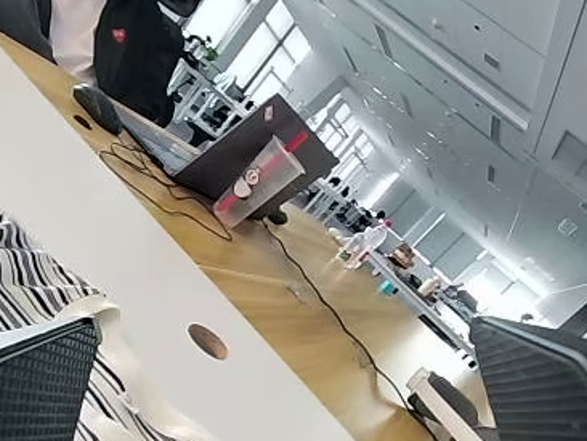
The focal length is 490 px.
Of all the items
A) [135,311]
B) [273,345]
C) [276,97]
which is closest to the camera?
[135,311]

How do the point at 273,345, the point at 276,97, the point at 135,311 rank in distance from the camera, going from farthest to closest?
the point at 276,97, the point at 273,345, the point at 135,311

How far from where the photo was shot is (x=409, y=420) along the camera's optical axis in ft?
2.237

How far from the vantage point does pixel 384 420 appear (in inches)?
24.07

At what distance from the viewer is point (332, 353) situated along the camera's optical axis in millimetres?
694

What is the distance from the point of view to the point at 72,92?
882 millimetres

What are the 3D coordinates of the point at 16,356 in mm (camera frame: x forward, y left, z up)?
(70, 41, -20)

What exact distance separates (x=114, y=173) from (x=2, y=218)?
35.0 centimetres

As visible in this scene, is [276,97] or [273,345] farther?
[276,97]

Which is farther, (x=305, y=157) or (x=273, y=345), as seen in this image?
(x=305, y=157)

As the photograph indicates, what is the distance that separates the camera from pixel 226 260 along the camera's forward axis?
0.720m

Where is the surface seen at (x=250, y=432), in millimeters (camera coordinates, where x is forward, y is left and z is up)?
(371, 34, -170)

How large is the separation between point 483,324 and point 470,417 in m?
0.679

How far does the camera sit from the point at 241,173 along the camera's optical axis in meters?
0.904

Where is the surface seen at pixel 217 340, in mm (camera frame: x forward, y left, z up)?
(466, 75, -118)

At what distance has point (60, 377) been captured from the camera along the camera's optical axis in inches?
3.23

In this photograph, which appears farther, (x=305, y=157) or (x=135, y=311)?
(x=305, y=157)

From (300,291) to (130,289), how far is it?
0.465 metres

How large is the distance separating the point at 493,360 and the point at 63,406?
0.079 m

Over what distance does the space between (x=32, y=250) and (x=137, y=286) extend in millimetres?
105

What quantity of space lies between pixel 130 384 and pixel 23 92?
21.36 inches

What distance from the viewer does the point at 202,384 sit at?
15.04 inches

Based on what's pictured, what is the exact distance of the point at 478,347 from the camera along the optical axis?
95 mm
